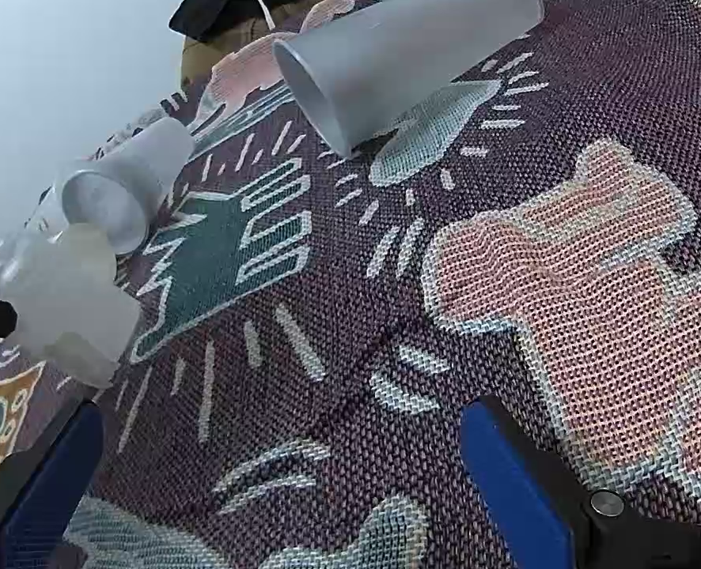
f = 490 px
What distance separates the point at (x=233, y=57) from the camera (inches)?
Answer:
21.8in
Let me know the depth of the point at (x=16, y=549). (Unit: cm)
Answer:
6.0cm
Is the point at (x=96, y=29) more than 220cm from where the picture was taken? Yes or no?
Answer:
no
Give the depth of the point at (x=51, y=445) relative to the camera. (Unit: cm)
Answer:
8.2cm
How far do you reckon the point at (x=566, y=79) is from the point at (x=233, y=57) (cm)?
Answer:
44.7cm
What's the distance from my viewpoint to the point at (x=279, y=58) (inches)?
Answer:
11.4in
